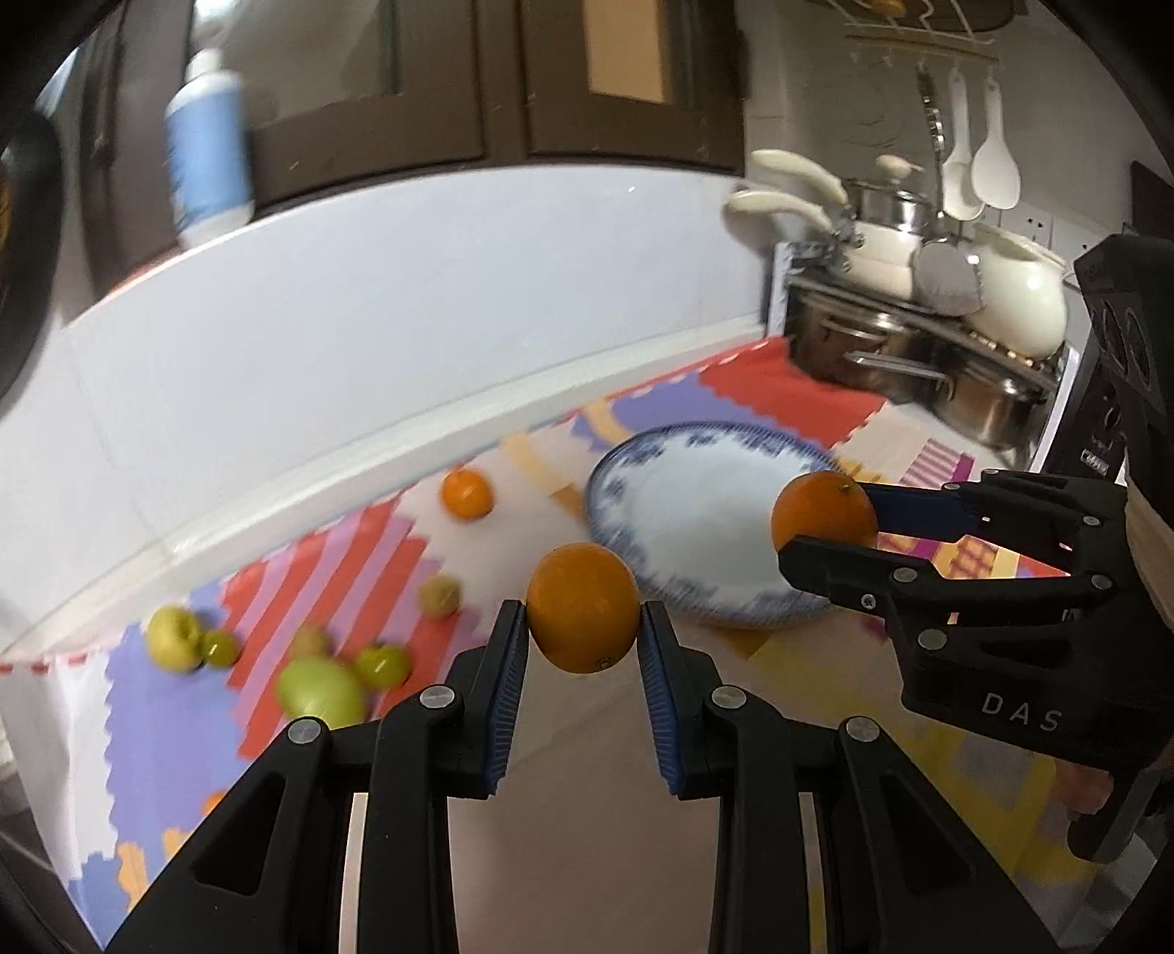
What's the range from the camera to the large green apple @ (322, 690)? I need it in centimetres.
18
What does the smooth orange @ (583, 608) measure across? I need it in centimetres.
3
Compare the depth of the counter @ (580, 844) and the blue-patterned plate @ (704, 528); which is closer to the camera?
counter
how far away is the pots @ (917, 345) from the camera in this shot
I need it in centimetres.
41
For this photo, is the small orange @ (466, 493) or the smooth orange @ (583, 608) closer to the camera?
smooth orange
